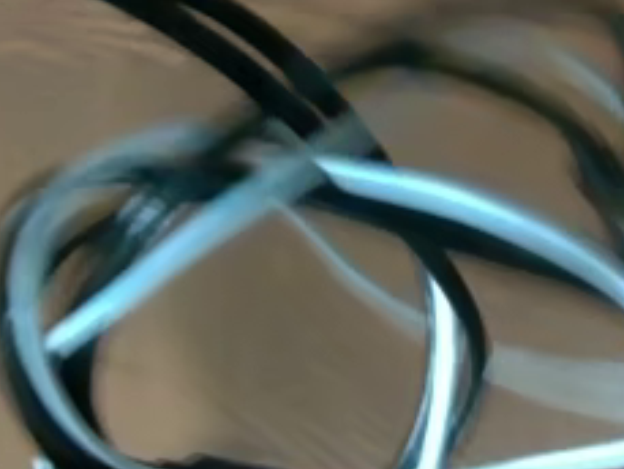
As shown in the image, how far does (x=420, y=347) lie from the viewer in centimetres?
35.7

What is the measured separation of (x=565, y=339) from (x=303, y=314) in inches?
6.01

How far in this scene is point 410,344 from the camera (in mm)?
362

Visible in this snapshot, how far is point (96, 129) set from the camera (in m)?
0.60

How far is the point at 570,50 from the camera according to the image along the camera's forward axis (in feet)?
0.99

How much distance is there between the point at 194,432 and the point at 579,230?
0.28 m

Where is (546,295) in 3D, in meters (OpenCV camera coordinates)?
(0.083, 0.022, 0.306)

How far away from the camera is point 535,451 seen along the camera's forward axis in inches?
12.12

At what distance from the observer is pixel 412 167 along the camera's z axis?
1.191 feet

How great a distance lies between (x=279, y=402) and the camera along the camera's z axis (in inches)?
17.12

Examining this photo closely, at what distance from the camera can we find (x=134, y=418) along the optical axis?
558 mm

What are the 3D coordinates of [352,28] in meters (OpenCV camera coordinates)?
(0.019, -0.088, 0.395)

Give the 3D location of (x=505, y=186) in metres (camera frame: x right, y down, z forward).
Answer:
(0.071, -0.017, 0.322)

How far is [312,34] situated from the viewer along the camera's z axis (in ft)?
1.37
